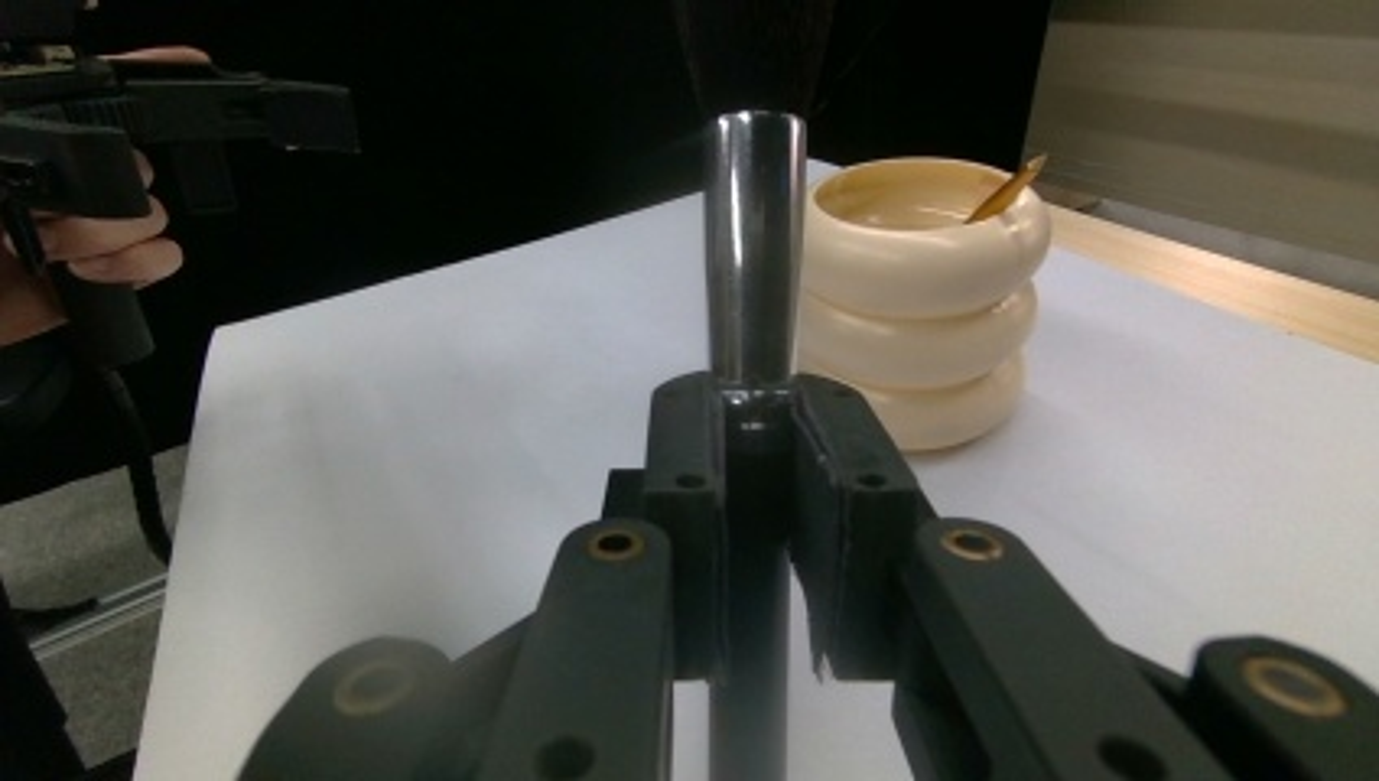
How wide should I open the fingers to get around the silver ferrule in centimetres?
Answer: approximately 1.1 centimetres
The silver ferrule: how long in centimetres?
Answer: approximately 3.1 centimetres
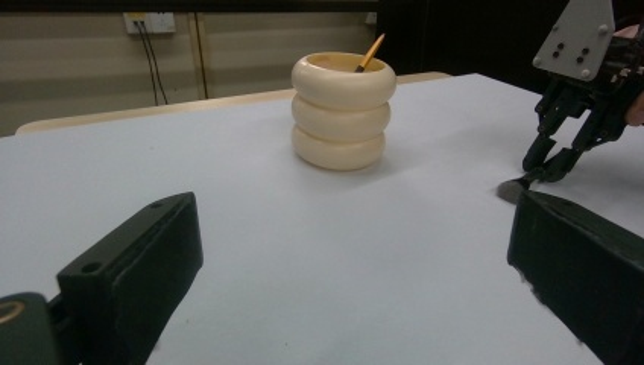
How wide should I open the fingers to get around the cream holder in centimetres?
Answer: approximately 9.5 centimetres
